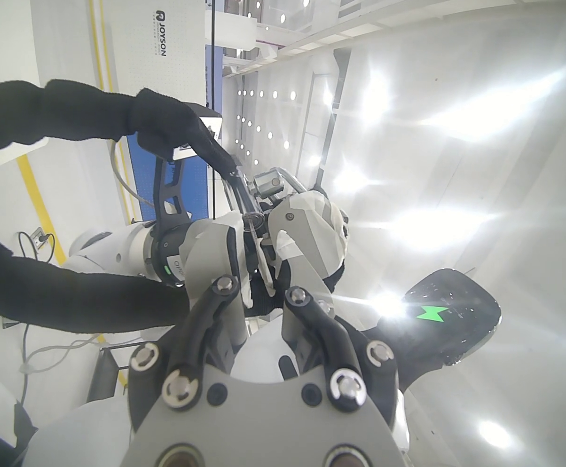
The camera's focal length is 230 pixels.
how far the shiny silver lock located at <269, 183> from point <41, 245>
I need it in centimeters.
about 174 cm

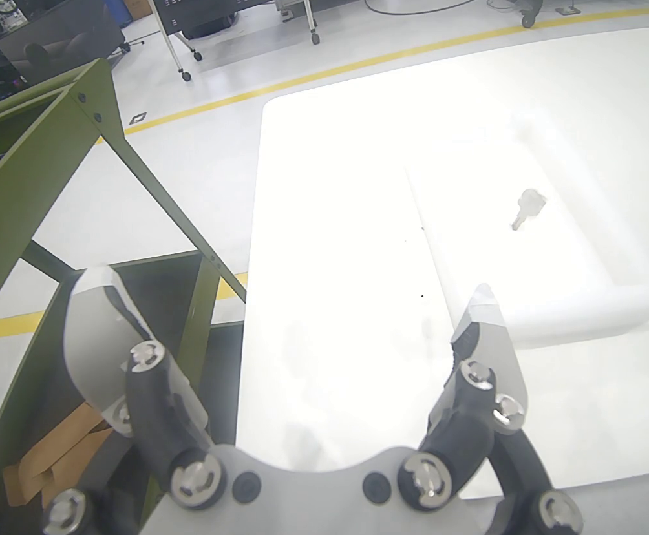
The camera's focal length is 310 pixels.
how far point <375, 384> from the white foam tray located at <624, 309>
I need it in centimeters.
about 21 cm

